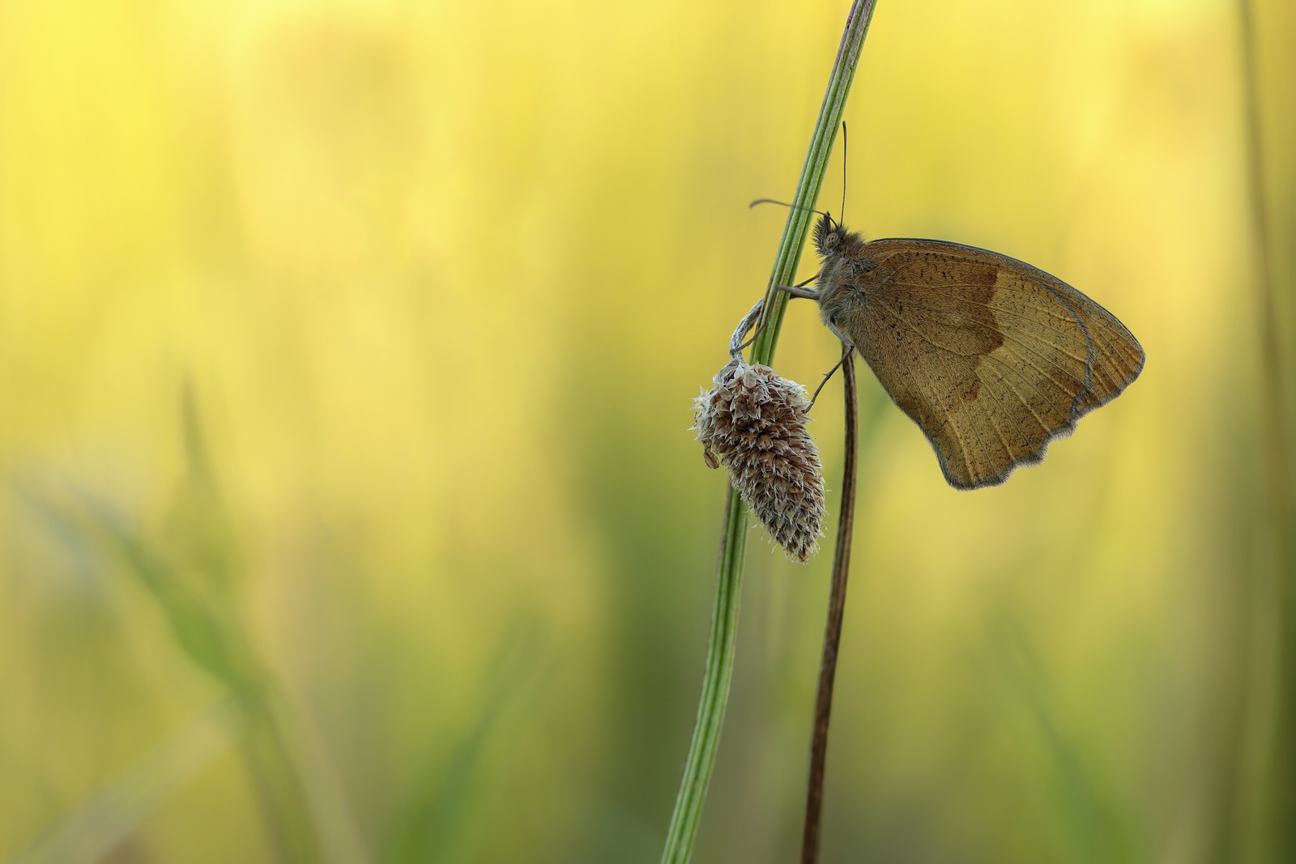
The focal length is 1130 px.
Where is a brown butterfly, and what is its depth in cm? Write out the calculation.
Location: (971, 345)
Edges: (816, 246), (1095, 407)
Size in the image = √((1095 - 816)² + (407 - 246)²) = 322 px
Actual size ≈ 2.7 cm
Distance from the camera = focal length × actual size / size in the image = 1130 × 2.7 / 322 = 9.5 cm
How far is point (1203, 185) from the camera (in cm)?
11.9
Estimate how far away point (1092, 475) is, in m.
0.116
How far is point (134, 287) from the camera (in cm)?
10.9
